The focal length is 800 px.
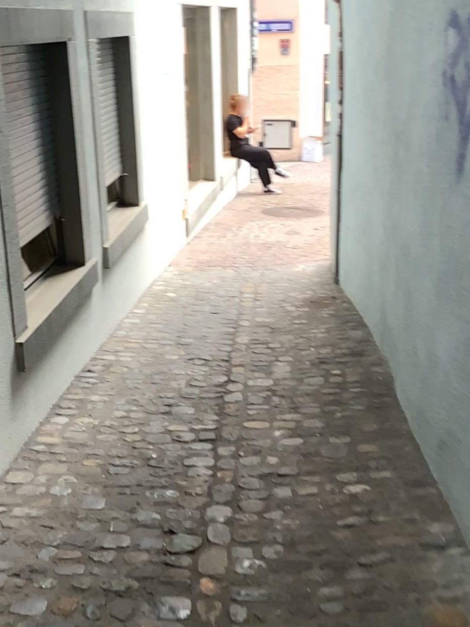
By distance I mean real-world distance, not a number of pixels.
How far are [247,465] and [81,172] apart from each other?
6.14 feet

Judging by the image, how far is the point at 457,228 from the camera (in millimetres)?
2799

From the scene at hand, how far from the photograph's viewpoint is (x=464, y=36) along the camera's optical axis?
2540 millimetres

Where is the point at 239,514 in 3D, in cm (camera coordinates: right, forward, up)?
(2, 293, -72)

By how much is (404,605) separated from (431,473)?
768 millimetres

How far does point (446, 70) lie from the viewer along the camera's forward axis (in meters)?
2.81

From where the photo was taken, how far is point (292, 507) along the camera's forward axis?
2964 mm

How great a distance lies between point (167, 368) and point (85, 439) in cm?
93

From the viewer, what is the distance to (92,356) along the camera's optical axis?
4471mm

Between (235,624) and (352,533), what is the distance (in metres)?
0.58

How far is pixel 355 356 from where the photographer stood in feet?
14.7

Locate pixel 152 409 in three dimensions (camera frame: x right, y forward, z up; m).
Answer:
(-0.39, 3.82, -0.45)

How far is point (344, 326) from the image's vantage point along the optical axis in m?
4.99

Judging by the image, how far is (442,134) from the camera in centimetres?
294

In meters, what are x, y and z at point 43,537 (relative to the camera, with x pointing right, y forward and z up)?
(-0.65, 2.80, -0.76)

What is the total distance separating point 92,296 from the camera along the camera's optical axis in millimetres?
4444
